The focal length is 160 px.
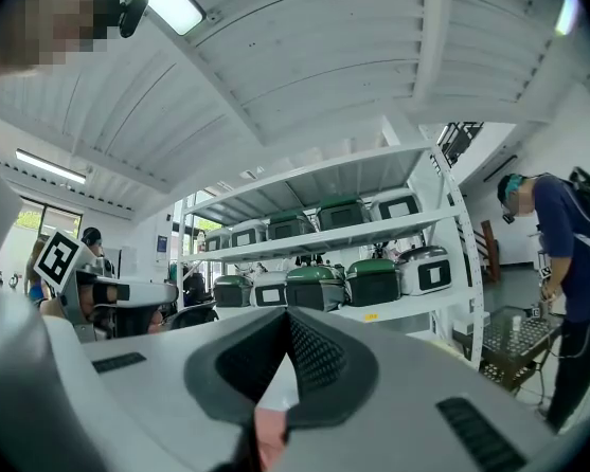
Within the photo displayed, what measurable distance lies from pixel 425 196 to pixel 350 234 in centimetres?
87.2

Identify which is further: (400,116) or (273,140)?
(273,140)

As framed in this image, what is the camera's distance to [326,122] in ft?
5.016

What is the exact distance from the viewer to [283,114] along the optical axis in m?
1.502

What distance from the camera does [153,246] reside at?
11.659 feet

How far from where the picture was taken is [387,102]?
1281 mm

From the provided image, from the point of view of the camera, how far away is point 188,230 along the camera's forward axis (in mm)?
4717

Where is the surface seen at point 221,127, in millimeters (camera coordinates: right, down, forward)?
(-844, -1262, 1540)

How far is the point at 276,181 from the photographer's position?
989 millimetres

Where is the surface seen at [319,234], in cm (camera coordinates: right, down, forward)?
(12.6, -0.8, 82.4)

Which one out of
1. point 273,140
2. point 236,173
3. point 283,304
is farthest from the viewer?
point 236,173

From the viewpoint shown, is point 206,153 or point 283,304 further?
point 206,153

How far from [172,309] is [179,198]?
3.155 meters

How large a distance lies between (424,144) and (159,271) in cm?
564.6

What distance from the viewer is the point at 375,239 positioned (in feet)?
4.018

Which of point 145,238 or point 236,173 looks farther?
point 145,238

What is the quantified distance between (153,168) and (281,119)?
6.969ft

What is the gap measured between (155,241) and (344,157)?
508.2 centimetres

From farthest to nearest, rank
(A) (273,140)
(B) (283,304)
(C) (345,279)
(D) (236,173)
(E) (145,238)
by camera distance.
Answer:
1. (E) (145,238)
2. (D) (236,173)
3. (A) (273,140)
4. (B) (283,304)
5. (C) (345,279)

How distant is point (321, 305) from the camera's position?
813 mm

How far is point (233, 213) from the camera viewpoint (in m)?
1.475

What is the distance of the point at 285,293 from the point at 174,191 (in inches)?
105.95

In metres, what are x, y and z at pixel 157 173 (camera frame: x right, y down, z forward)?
(-2.250, -1.026, 2.016)
